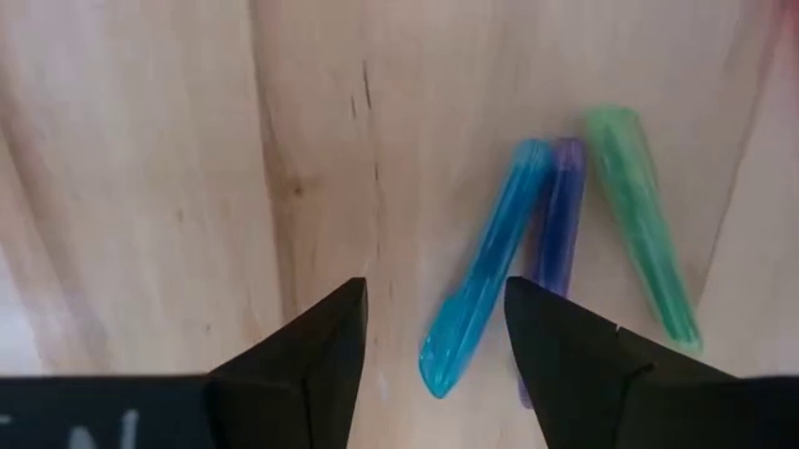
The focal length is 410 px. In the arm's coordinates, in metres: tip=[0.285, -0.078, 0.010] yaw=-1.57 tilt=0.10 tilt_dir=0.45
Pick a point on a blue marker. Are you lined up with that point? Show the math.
Blue marker: pixel (486, 270)
Going straight down, the gripper lands at: (437, 271)
Gap right in the picture ≈ 0.015 m
Gap up in the picture ≈ 0.002 m
Picture right, in the arm's axes = (cos(yaw), sin(yaw)) = (cos(-1.57), sin(-1.57)) = (0.001, -1.000)
Picture up, in the arm's axes = (-sin(yaw), cos(yaw)) = (1.000, 0.001)
Move = gap right × picture right + gap up × picture up = 0.015 × (0.001, -1.000) + 0.002 × (1.000, 0.001) = (0.002, -0.015) m
Goal = tip + move = (0.285, -0.078) + (0.002, -0.015) = (0.287, -0.093) m
Length of the move = √(0.002² + (-0.015)²) = 0.015 m
Lined up (within 0.02 m)? 0.015 < 0.02, so yes
